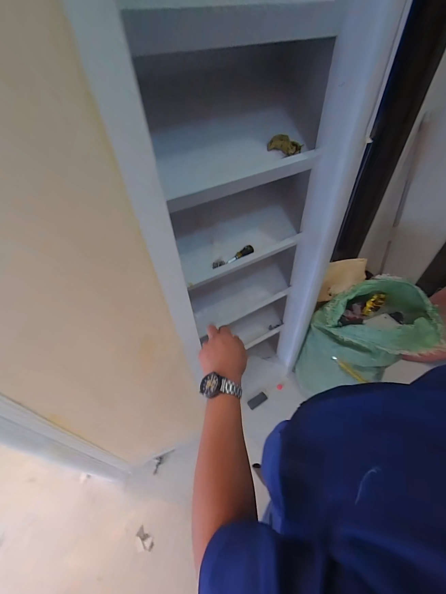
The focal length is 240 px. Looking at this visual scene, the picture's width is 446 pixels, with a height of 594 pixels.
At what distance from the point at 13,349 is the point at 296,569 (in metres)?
0.545

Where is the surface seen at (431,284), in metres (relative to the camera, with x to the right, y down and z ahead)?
(1.280, -0.074, 1.501)

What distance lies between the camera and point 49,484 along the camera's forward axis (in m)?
1.156

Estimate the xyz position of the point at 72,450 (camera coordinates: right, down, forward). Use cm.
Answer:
(-48.3, 49.3, 78.5)

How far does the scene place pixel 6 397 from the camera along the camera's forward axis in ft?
1.688

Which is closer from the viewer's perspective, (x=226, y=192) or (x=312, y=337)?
(x=226, y=192)

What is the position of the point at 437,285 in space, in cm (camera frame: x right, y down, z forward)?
(130.9, -6.8, 149.6)

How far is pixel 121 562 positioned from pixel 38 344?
43.00 inches

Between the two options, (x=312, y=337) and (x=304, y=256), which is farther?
(x=312, y=337)

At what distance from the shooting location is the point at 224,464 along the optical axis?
320 mm

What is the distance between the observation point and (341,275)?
1.195 m

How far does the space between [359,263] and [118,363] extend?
110.3 cm

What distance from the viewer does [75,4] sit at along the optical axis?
221 millimetres

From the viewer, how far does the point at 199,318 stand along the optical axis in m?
0.939

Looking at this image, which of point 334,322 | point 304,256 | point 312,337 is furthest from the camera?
point 312,337

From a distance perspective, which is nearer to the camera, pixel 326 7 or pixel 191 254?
pixel 326 7

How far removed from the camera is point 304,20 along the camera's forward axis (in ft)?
1.470

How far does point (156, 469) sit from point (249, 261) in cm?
108.7

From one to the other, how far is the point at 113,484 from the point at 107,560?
0.250m

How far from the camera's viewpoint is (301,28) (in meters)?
0.454

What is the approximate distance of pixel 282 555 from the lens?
0.676ft

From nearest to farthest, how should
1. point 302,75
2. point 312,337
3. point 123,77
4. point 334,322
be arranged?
point 123,77, point 302,75, point 334,322, point 312,337

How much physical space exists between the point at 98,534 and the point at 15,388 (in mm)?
1019
